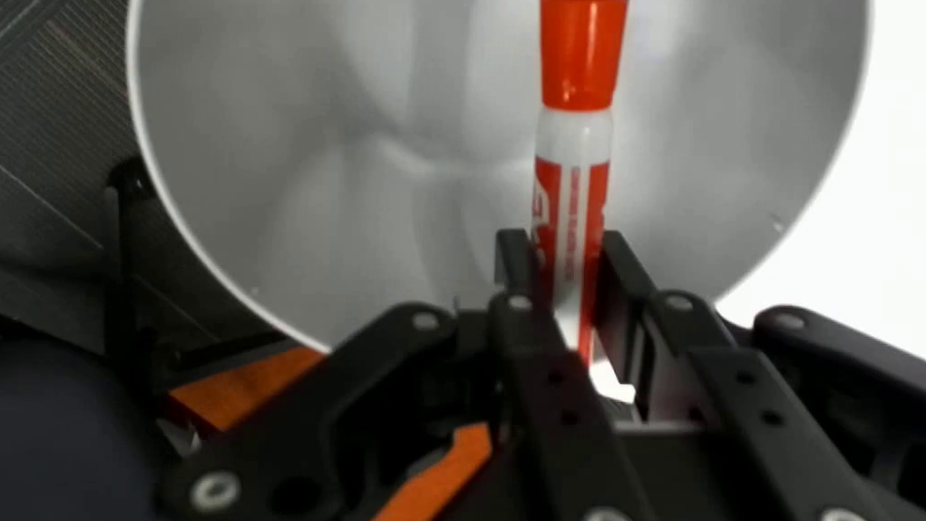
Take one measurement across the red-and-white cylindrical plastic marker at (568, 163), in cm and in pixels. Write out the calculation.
True size ≈ 1.5 cm
Opposite edges: (536, 160), (607, 168)
Size in pixels = sqrt((607 - 536)^2 + (168 - 160)^2) = 71 px
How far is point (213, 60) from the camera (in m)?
0.164
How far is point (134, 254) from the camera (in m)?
1.112
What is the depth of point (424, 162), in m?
0.225
